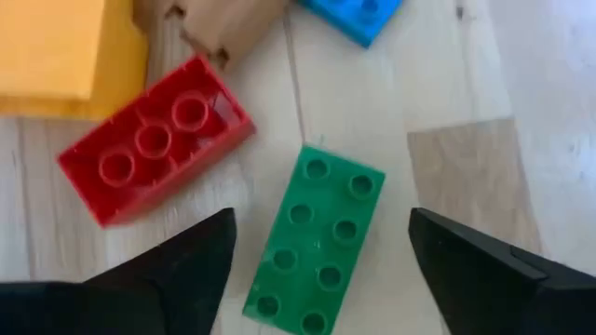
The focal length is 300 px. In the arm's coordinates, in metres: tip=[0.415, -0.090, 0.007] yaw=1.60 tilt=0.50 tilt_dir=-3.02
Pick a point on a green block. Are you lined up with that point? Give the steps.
Green block: at (319, 229)
Going straight down, the gripper lands at: (327, 223)
Gap right in the image: about -0.003 m
Gap up in the image: about -0.002 m
Image right, in the arm's axes = (cos(yaw), sin(yaw)) = (cos(1.60), sin(1.60)) = (-0.029, 1.000)
Image up, in the arm's axes = (-sin(yaw), cos(yaw)) = (-1.000, -0.029)
Move = gap right * image right + gap up * image up = -0.003 * (-0.029, 1.000) + (-0.002) * (-1.000, -0.029) = (0.002, -0.003) m
Goal = tip + move = (0.415, -0.090) + (0.002, -0.003) = (0.417, -0.093) m
Length of the move = sqrt(0.002^2 + (-0.003)^2) = 0.004 m
Lined up (within 0.02 m)? 0.004 < 0.02, so yes
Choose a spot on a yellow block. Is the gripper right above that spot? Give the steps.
Yellow block: at (73, 42)
Going straight down, the gripper lands at: (327, 223)
Gap right in the image: about -0.083 m
Gap up in the image: about 0.059 m
Image right, in the arm's axes = (cos(yaw), sin(yaw)) = (cos(1.60), sin(1.60)) = (-0.029, 1.000)
Image up, in the arm's axes = (-sin(yaw), cos(yaw)) = (-1.000, -0.029)
Move = gap right * image right + gap up * image up = -0.083 * (-0.029, 1.000) + 0.059 * (-1.000, -0.029) = (-0.057, -0.085) m
Goal = tip + move = (0.415, -0.090) + (-0.057, -0.085) = (0.358, -0.175) m
Length of the move = sqrt((-0.057)^2 + (-0.085)^2) = 0.102 m
Lined up (within 0.02 m)? 0.102 >= 0.02, so no
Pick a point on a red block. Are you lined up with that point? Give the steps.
Red block: at (184, 124)
Going straight down, the gripper lands at: (327, 223)
Gap right in the image: about -0.050 m
Gap up in the image: about 0.034 m
Image right, in the arm's axes = (cos(yaw), sin(yaw)) = (cos(1.60), sin(1.60)) = (-0.029, 1.000)
Image up, in the arm's axes = (-sin(yaw), cos(yaw)) = (-1.000, -0.029)
Move = gap right * image right + gap up * image up = -0.050 * (-0.029, 1.000) + 0.034 * (-1.000, -0.029) = (-0.033, -0.051) m
Goal = tip + move = (0.415, -0.090) + (-0.033, -0.051) = (0.382, -0.141) m
Length of the move = sqrt((-0.033)^2 + (-0.051)^2) = 0.061 m
Lined up (within 0.02 m)? 0.061 >= 0.02, so no
